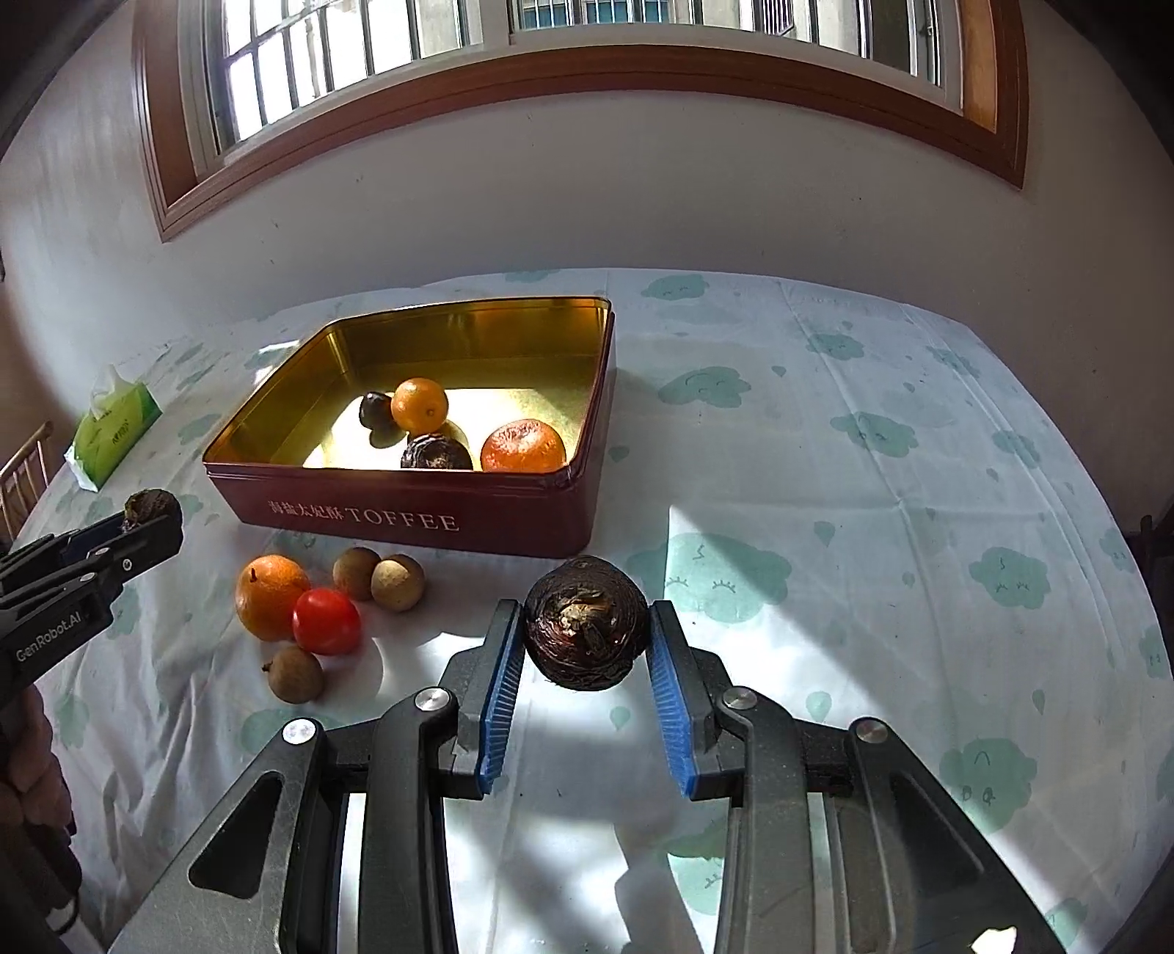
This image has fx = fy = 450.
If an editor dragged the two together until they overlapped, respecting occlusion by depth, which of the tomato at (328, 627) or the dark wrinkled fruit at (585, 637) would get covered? the tomato
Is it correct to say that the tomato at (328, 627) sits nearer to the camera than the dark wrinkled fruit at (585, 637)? no
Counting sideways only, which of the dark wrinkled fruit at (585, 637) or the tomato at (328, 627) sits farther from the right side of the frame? the tomato
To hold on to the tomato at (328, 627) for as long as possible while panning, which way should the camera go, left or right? left
